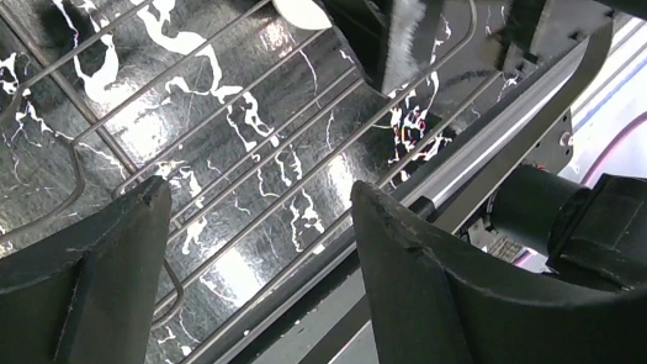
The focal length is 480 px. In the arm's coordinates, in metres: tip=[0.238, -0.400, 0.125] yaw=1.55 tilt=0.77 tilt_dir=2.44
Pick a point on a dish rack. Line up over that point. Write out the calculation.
Dish rack: pixel (318, 252)
Going straight down, the gripper lands at: (149, 107)
Error right in the picture ≈ 0.111 m
Error up in the picture ≈ -0.118 m
Picture right, in the arm's axes = (cos(yaw), sin(yaw)) = (cos(1.55), sin(1.55)) = (0.021, 1.000)
Picture up, in the arm's axes = (-sin(yaw), cos(yaw)) = (-1.000, 0.021)
Move = error right · picture right + error up · picture up = 0.111 · (0.021, 1.000) + (-0.118) · (-1.000, 0.021) = (0.120, 0.109) m
Target = tip + move = (0.238, -0.400) + (0.120, 0.109) = (0.358, -0.291) m
Distance to move = √(0.120² + 0.109²) = 0.162 m
Already lined up (within 0.02 m)? 0.162 ≥ 0.02, so no
